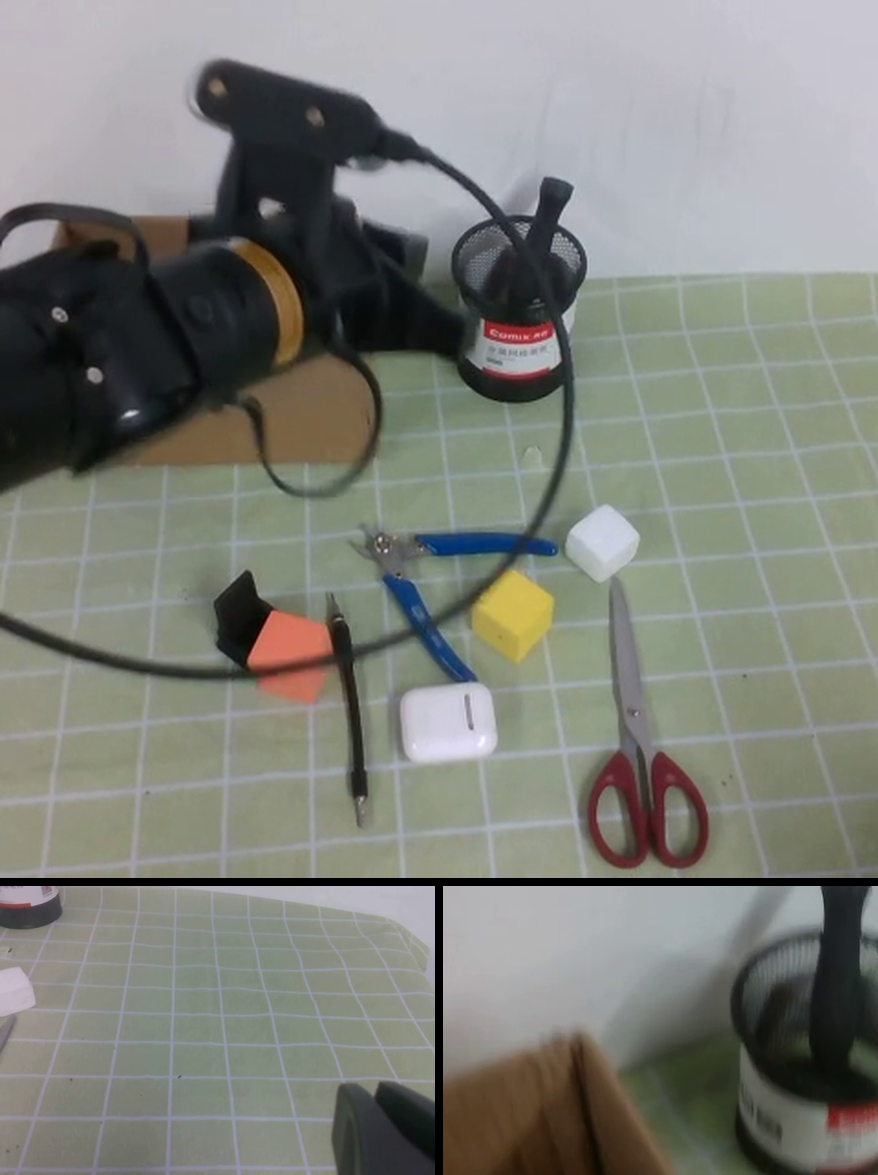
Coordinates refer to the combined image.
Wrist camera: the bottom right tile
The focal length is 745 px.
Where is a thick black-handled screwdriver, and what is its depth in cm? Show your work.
Pixel: (839, 956)
Edge pixels: (816, 965), (860, 969)
Span in the image = sqrt((860 - 816)^2 + (969 - 965)^2) = 44 px
Physical span: about 1.8 cm
Depth = focal length * physical span / span in the image = 745 * 1.8 / 44 = 30.5 cm
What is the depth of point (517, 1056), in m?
0.26
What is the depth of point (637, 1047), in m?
0.39
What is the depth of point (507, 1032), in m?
0.33
